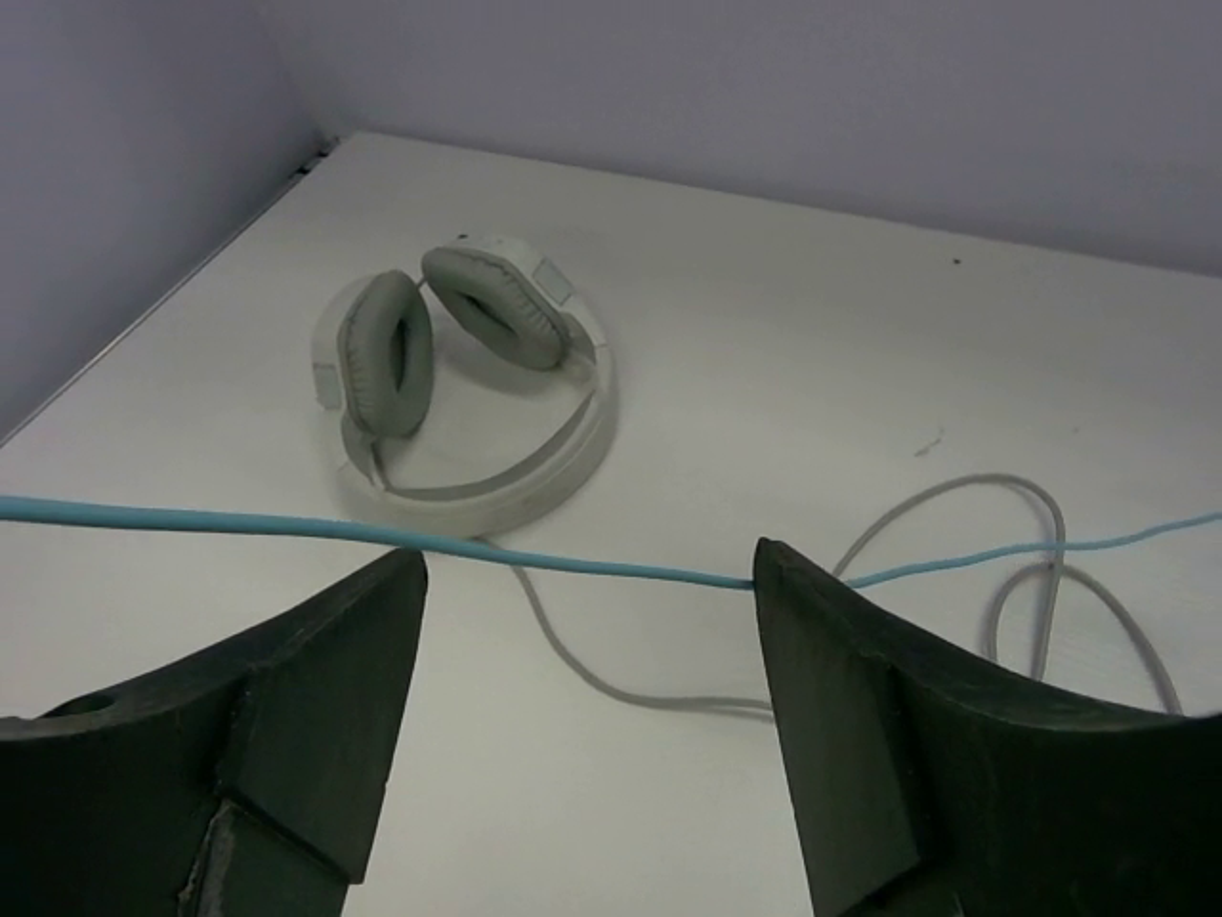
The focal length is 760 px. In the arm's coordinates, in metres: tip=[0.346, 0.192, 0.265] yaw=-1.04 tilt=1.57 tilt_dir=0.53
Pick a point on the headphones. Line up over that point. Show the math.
Headphones: at (503, 291)
Spot straight below the gripper: (713, 853)
Gap right in the image ≈ -0.091 m
Gap up in the image ≈ 0.292 m
Image right, in the arm's axes = (cos(yaw), sin(yaw)) = (cos(-1.04), sin(-1.04)) = (0.506, -0.862)
Image up, in the arm's axes = (-sin(yaw), cos(yaw)) = (0.862, 0.506)
Move = gap right × image right + gap up × image up = -0.091 × (0.506, -0.862) + 0.292 × (0.862, 0.506) = (0.206, 0.226) m
Goal = tip + move = (0.346, 0.192) + (0.206, 0.226) = (0.552, 0.418) m
Length of the move = √(0.206² + 0.226²) = 0.306 m
Lined up to begin with (within 0.02 m)? 0.306 ≥ 0.02, so no
